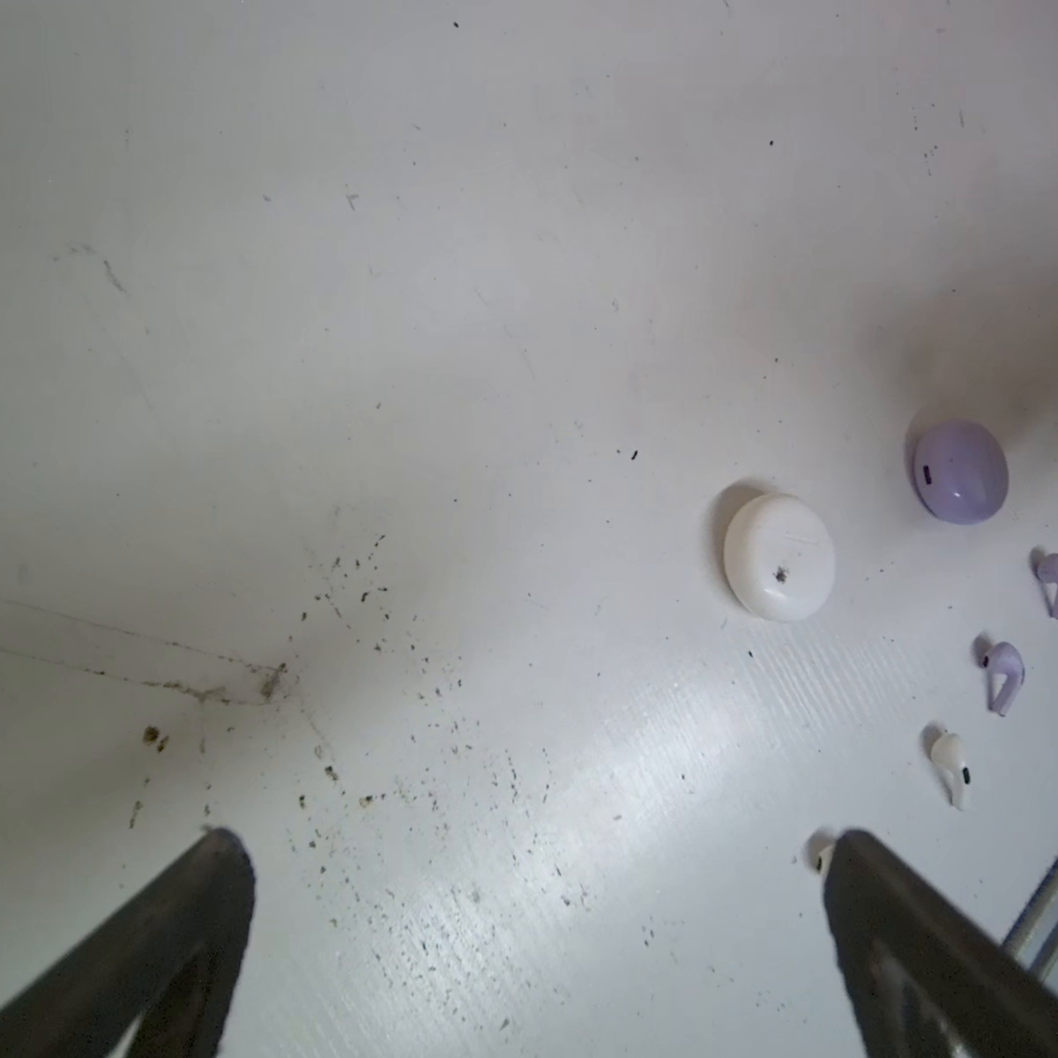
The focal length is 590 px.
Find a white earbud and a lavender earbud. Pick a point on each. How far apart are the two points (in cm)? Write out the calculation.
White earbud: at (945, 751), depth: about 26.3 cm
Lavender earbud: at (1051, 570), depth: about 31.2 cm
Offset in the image plane: about 11.5 cm
Depth offset = 31.2 - 26.3 = 4.9 cm
Straight-line distance = sqrt(offset in the image plane^2 + depth offset^2) = sqrt(11.5^2 + 4.9^2) = 12.5 cm
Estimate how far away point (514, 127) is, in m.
0.240
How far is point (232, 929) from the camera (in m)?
0.090
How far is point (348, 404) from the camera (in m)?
0.199
